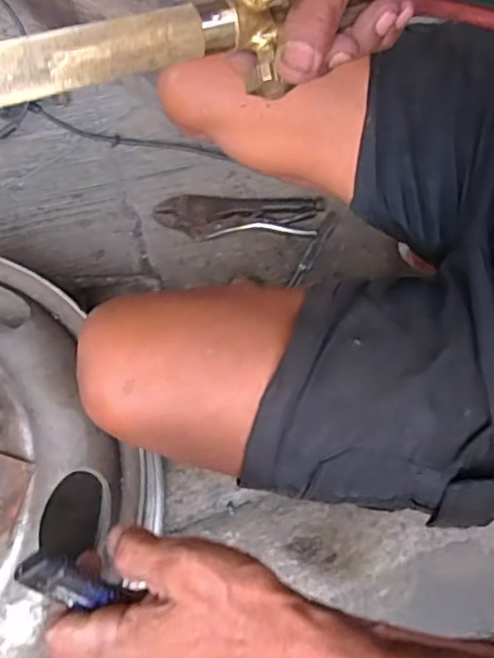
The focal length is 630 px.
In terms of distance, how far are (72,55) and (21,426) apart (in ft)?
1.016

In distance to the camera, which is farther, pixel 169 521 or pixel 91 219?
pixel 91 219

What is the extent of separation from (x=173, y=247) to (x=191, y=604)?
20.94 inches

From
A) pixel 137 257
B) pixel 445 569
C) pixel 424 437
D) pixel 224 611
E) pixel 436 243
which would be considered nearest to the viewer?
pixel 224 611

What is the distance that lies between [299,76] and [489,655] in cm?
29.9

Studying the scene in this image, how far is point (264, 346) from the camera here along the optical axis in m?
0.427

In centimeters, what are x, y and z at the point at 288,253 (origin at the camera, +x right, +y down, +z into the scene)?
(5.2, -10.3, 80.0)

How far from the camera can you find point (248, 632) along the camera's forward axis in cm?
32.0

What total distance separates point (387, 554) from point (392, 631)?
0.355 m

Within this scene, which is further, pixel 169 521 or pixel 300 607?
pixel 169 521

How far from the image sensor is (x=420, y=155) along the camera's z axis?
51.3 cm

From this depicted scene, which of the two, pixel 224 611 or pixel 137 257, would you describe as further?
pixel 137 257

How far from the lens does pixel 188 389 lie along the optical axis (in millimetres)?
423

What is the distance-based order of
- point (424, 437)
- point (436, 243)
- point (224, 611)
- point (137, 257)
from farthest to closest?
1. point (137, 257)
2. point (436, 243)
3. point (424, 437)
4. point (224, 611)

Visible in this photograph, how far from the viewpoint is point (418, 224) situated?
21.33 inches

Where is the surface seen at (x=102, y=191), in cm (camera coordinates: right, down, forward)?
(-19.1, -18.7, 80.6)

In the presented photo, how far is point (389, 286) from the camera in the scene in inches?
20.19

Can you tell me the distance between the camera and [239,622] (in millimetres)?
319

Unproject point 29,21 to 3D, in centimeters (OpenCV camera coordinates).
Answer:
(-30.8, -43.9, 83.4)

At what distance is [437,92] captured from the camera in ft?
1.637

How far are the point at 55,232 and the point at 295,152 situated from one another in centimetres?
37.7

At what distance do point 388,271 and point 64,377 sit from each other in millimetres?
450

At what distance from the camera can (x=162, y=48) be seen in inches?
11.37
